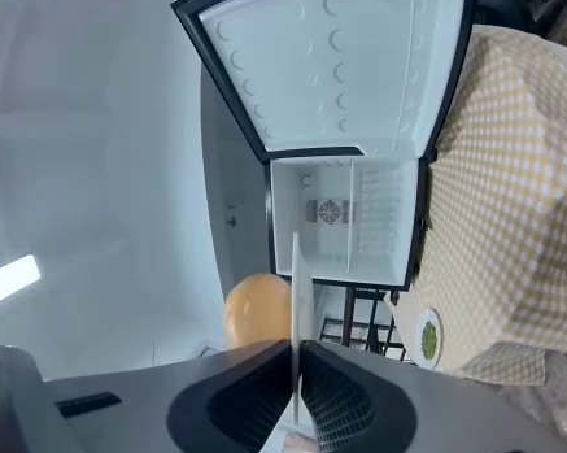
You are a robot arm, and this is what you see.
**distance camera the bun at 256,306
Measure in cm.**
roughly 12.5 cm

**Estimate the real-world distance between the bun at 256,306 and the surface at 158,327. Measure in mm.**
roughly 2741 mm

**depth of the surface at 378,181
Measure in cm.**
roughly 67.8 cm

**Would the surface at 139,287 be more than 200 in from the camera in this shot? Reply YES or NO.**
NO

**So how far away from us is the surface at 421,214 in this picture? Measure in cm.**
roughly 47.6 cm

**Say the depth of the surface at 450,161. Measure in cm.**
roughly 34.4 cm

